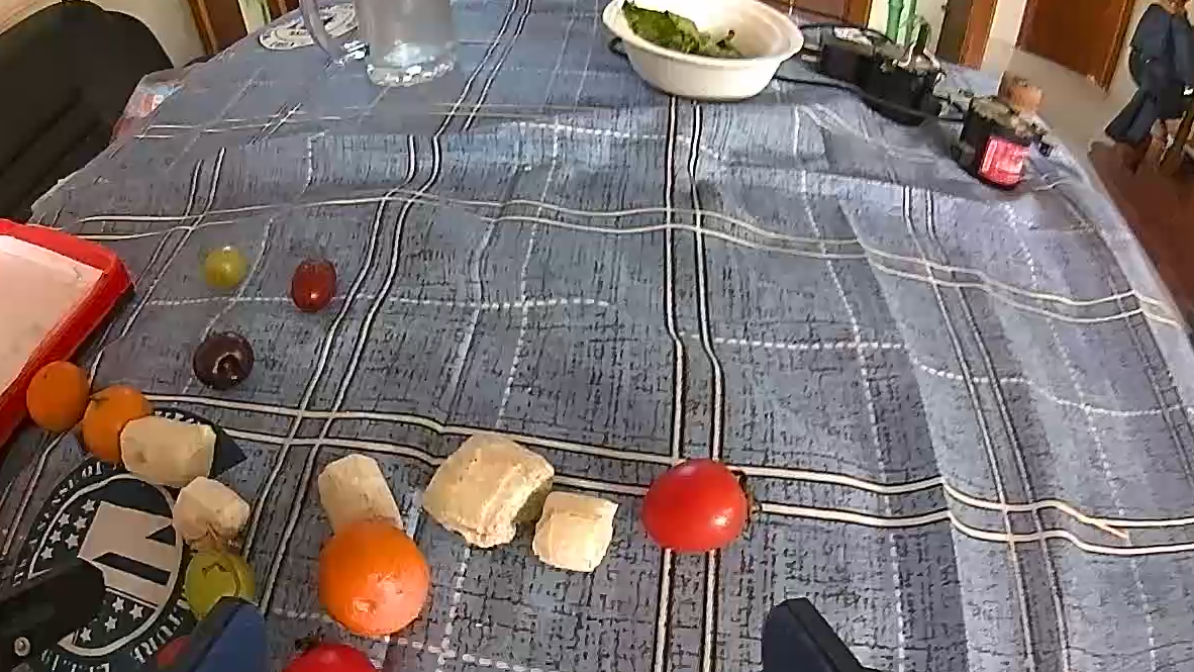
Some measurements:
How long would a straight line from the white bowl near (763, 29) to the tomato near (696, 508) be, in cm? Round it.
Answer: 41 cm or so.
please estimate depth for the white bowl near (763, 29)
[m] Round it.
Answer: Estimated at 0.39 m.
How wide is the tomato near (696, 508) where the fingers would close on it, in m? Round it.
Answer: About 0.03 m across.
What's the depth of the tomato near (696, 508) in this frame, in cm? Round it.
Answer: The camera is 19 cm from the tomato near (696, 508).
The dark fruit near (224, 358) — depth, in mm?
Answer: Maybe 254 mm.
